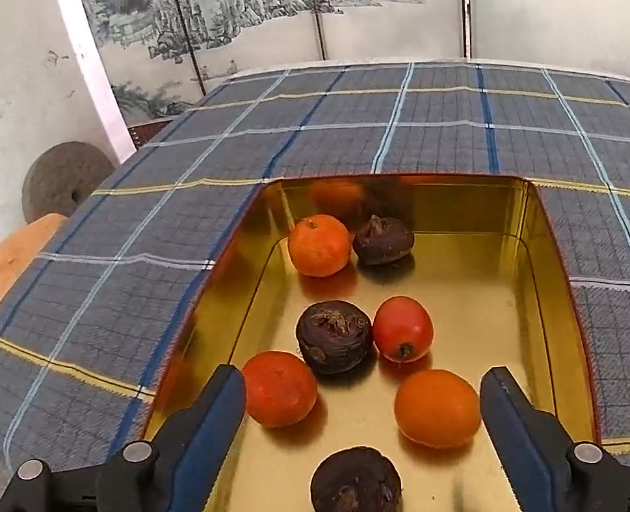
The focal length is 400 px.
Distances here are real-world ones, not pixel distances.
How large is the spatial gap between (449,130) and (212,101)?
38.9 cm

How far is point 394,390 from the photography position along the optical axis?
0.192 metres

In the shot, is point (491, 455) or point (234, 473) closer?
point (491, 455)

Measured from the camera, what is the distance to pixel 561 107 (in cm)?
38.9

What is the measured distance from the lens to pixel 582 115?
368mm

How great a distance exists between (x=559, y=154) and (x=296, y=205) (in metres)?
0.251

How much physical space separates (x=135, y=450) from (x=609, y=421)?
19.9 cm

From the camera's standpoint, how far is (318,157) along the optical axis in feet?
1.236

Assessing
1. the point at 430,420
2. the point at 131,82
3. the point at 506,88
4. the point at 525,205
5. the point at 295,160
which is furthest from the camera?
the point at 131,82

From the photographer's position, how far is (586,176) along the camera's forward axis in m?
0.283

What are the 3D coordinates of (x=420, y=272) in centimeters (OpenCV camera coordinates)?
(6.6, 1.1, 24.5)

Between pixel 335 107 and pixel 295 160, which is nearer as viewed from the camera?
pixel 295 160

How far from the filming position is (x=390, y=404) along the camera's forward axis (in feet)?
0.612

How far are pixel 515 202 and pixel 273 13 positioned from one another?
3.823 ft

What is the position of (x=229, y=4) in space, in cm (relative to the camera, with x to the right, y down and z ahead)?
(-30.3, -81.8, 110.7)

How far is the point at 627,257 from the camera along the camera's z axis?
213 mm

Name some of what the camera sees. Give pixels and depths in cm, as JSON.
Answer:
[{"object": "dark brown fruit", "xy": [355, 494], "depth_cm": 13.2}, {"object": "orange", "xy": [437, 409], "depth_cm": 14.9}, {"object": "gold tin tray", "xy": [523, 222], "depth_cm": 22.9}, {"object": "red tomato", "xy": [404, 327], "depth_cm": 18.5}]

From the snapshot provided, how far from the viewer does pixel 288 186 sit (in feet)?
0.858
